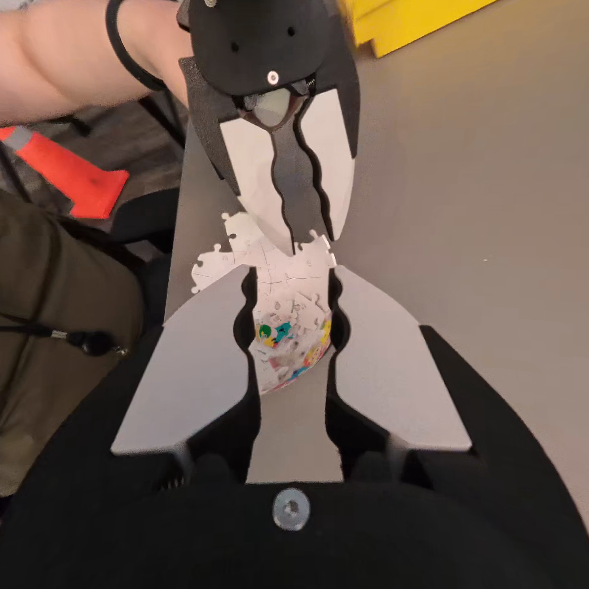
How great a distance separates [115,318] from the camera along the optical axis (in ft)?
1.409

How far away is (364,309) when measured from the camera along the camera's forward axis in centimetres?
10.1

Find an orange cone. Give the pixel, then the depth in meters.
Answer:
[81,178], 1.594 meters

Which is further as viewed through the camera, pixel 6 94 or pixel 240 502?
pixel 6 94

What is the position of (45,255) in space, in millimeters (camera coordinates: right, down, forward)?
(-302, -47, 387)

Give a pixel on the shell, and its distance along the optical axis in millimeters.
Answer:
(286, 285), 259 millimeters

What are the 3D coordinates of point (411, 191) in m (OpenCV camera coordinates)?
(0.099, -0.088, 0.269)

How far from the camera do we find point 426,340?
0.089m

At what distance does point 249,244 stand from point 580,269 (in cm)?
23.1

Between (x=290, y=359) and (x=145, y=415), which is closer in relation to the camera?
(x=145, y=415)

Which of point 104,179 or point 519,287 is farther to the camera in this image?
point 104,179

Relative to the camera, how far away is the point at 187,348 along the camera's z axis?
8.7 cm

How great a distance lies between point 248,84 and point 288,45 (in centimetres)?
2.8

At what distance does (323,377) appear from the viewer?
244mm

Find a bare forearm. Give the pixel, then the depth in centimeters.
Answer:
(40, 51), 30.1 centimeters

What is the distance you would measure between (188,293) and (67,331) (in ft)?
0.599

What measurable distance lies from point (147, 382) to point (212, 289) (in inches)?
1.65

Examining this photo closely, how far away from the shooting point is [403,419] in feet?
0.224

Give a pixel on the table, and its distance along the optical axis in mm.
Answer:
[492,277], 223 mm

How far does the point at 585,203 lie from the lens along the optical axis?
216 mm

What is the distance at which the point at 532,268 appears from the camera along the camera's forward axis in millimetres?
215
